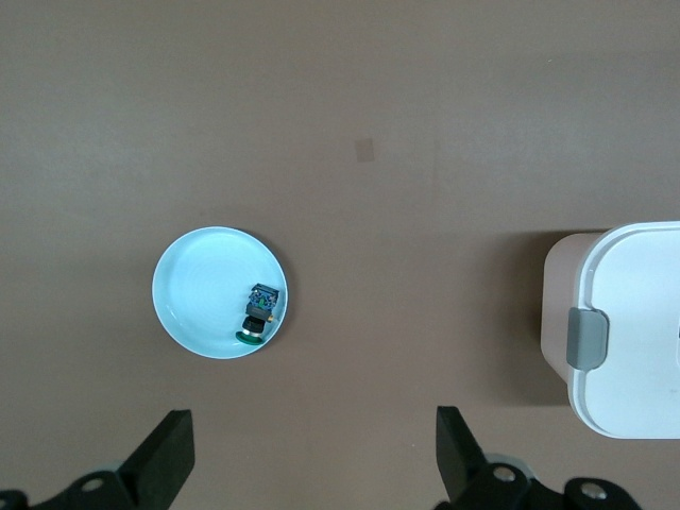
What's the camera depth reading for the surface at (599, 139)? Roughly is fine.
=> ~54 centimetres.
distance from the surface at (360, 479) to the surface at (351, 107)? Roughly is fine.
=> ~54 centimetres.
how far away is the surface at (124, 129) from the camera in this shot
Roughly is fine.
=> ~54 centimetres.
So how far away from us is the surface at (351, 107) in this picture? Roughly is fine.
=> ~53 centimetres.
The surface at (641, 225) — depth? Roughly is fine.
=> ~41 centimetres.
Tell me the distance from the camera to the surface at (478, 190). Roughly is fine.
=> ~55 centimetres.
